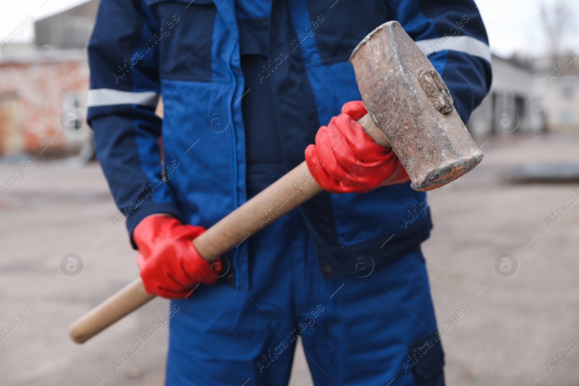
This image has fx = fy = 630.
**What's the spatial distance between the jacket zipper at pixel (236, 151) and the sledgehammer at pixel (387, 122)? Use centimetres. Roughly is fine. Answer in JSON.**
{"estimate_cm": 25}

**Estimate how far from the lens the sledgehammer at pixel (387, 122) is. Use centimetres. Roughly is fine. Answer in JSON.**
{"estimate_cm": 87}

**Estimate the real-world distance between the worn wooden handle at pixel (221, 237) and the dark t-shirt at pixel (259, 108). Use centimetres. Roughly is fine. Answer in JSON.**
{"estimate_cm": 21}

